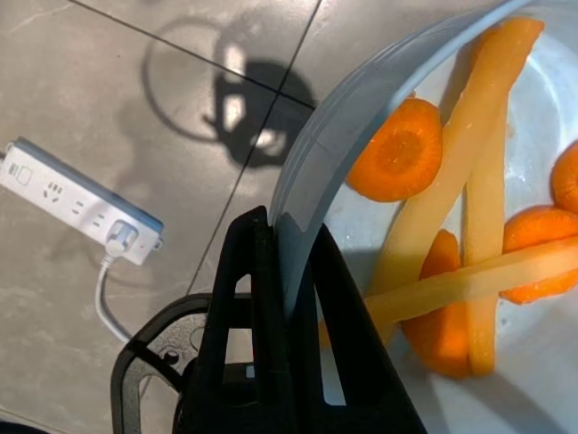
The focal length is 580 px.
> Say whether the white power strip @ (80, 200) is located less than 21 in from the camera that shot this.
nope
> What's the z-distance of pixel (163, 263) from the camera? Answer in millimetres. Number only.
765
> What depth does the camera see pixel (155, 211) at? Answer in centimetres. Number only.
73.9
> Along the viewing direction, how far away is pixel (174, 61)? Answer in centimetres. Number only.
68.2
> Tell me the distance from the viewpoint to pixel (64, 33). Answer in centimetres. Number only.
66.4
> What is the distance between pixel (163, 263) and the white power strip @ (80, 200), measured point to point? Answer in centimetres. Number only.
13.9
